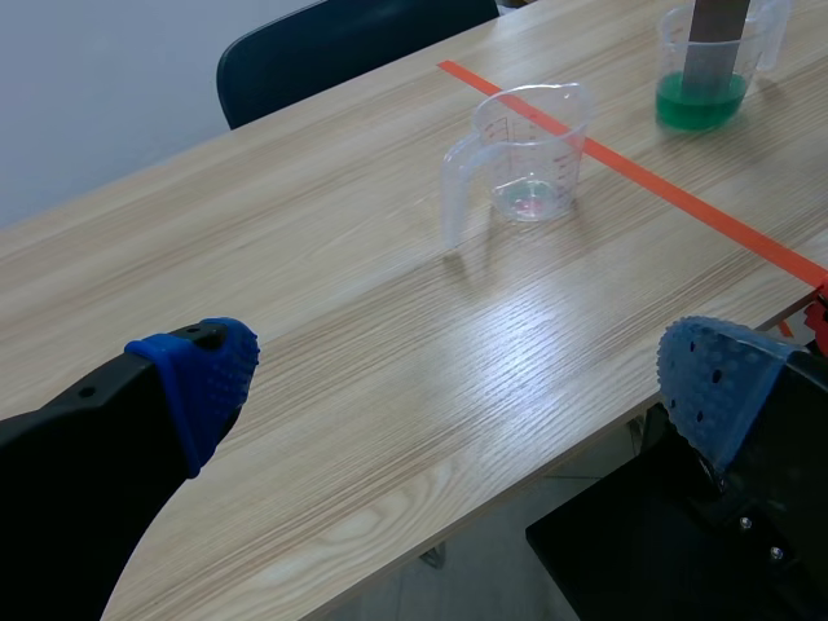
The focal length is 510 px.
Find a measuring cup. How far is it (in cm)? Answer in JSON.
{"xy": [531, 164], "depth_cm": 39.2}
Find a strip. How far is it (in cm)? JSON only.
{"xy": [769, 249], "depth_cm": 37.6}
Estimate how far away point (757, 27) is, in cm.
45.6
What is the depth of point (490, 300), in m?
0.393
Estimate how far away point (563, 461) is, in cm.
30.8
